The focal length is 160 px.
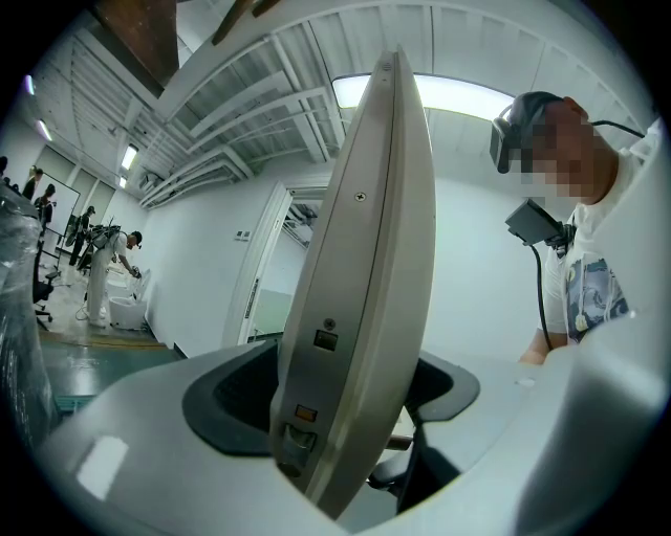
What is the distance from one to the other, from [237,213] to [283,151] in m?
0.93

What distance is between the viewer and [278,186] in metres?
1.62

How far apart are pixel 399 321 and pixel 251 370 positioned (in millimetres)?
80

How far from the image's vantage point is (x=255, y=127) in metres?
1.29

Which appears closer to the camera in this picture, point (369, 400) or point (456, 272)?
point (369, 400)

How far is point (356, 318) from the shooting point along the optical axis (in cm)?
8.4

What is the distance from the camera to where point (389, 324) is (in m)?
0.07

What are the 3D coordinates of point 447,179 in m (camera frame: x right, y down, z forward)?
(0.869, -0.676, 0.996)

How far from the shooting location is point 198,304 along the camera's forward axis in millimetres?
1576

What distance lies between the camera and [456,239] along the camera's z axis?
2.923ft

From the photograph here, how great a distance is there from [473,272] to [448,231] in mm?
313

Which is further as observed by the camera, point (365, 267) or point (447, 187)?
point (447, 187)

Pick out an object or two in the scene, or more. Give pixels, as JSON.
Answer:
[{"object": "latch", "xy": [299, 432]}]

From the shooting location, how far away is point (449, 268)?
868mm

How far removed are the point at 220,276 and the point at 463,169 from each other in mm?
2591

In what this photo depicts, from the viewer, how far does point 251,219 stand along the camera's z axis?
1.61 meters

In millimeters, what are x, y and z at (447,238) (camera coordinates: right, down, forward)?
(734, -182, 911)

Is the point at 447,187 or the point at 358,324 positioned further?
the point at 447,187
